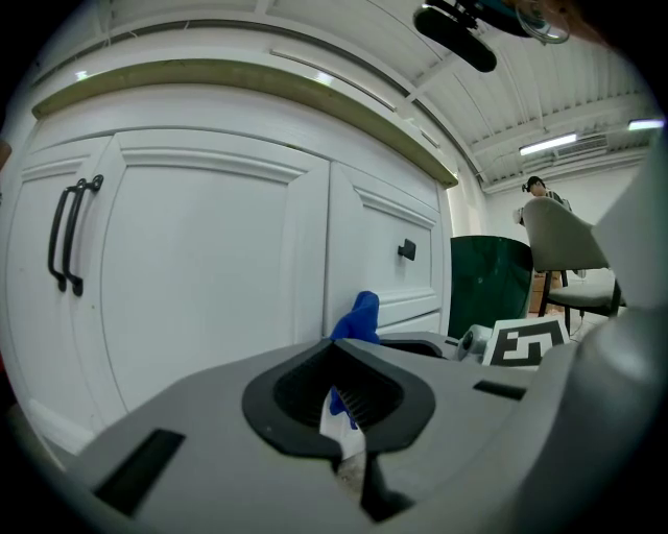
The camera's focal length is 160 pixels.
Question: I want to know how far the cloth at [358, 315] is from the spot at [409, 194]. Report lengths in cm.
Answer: 24.6 cm

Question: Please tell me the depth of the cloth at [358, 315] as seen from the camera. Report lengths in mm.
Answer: 151 mm

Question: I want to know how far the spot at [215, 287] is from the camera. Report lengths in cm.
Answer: 12.6 cm

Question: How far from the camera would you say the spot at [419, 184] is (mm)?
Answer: 287 mm

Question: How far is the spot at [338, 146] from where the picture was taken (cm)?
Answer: 19.2 cm

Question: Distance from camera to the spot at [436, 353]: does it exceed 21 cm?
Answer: No

